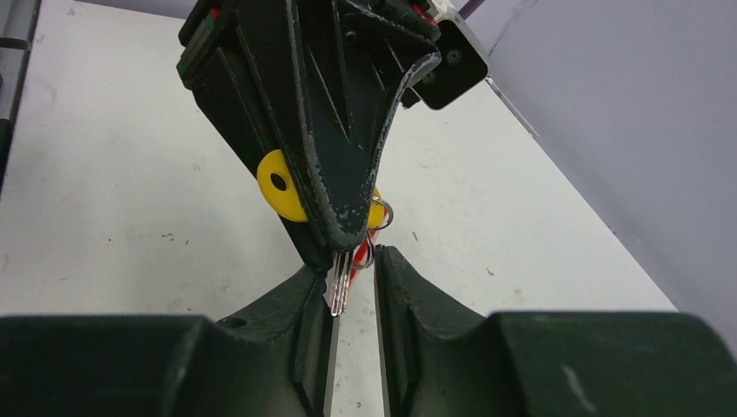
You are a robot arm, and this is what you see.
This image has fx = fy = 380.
Query: how far left-right is the yellow tag at x=275, y=182 relative to the hand
Use a full sentence.
Result: To be in line with the yellow tag at x=275, y=182, the fingertips should slide 0.9 in to the left.
